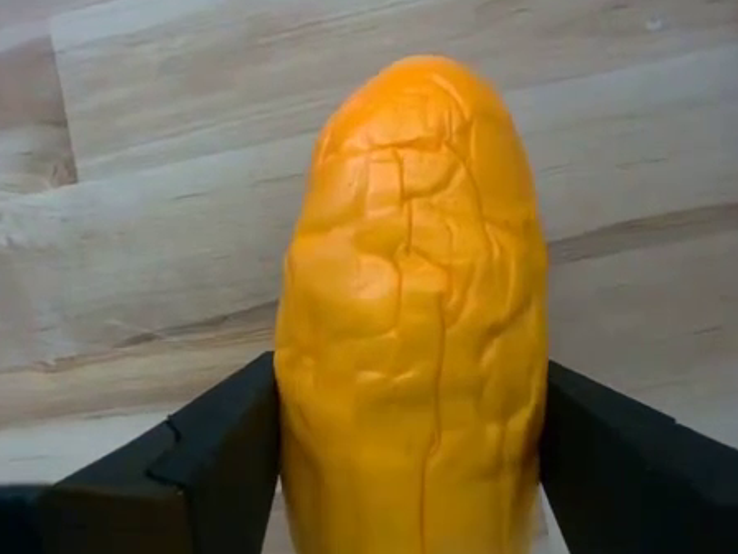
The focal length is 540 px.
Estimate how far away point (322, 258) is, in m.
0.090
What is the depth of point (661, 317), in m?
0.128
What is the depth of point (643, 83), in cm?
12.8
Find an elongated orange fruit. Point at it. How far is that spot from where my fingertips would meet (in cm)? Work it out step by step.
Where the fingertips would meet: at (404, 377), depth ≈ 11.0 cm
Elongated orange fruit: at (414, 312), depth ≈ 8.3 cm
Forward = object depth - fingertip depth = 8.3 - 11.0 = -2.7 cm
Right of the fingertips ≈ -0.1 cm
Down from the fingertips ≈ -1.5 cm
Straight-line distance = √(forward² + right² + down²) = √((-2.7)² + (-0.1)² + (-1.5)²) = 3.1 cm
